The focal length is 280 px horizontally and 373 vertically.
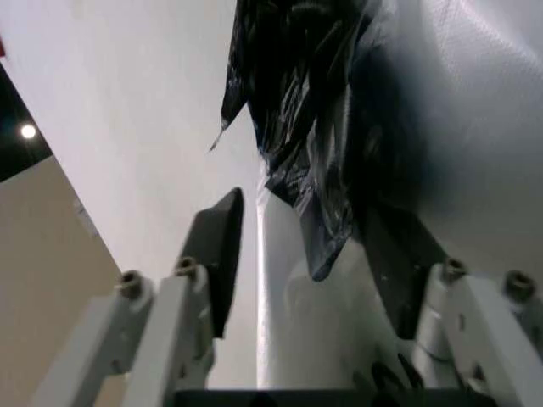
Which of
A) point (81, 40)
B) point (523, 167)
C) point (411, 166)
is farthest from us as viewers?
point (81, 40)

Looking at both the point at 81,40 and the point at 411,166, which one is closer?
the point at 411,166

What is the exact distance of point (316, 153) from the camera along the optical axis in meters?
0.12

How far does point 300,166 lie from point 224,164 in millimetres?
140

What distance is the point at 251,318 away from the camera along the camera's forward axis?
33.0cm

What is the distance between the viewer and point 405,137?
105mm

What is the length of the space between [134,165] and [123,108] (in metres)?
0.07

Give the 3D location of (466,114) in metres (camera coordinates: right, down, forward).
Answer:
(0.064, -0.022, 0.088)

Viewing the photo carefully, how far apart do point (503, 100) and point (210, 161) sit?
0.23 m

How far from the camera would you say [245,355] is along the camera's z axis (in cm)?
38.3

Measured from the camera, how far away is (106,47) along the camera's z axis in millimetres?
333

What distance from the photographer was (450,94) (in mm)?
90

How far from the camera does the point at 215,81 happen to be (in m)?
0.22

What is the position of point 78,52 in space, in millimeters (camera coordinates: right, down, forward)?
(-275, -168, 397)

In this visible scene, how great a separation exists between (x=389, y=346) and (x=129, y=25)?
1.030ft

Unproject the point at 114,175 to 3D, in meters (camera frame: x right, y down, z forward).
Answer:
(-0.278, -0.044, 0.497)

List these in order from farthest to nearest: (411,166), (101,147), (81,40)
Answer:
(101,147) > (81,40) > (411,166)

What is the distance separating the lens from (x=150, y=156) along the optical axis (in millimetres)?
363

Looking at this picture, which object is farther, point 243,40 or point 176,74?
point 176,74

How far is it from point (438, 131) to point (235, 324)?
0.32 meters

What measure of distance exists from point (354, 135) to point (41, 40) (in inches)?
24.16

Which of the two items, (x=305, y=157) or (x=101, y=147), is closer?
(x=305, y=157)

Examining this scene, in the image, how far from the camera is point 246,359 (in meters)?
0.38
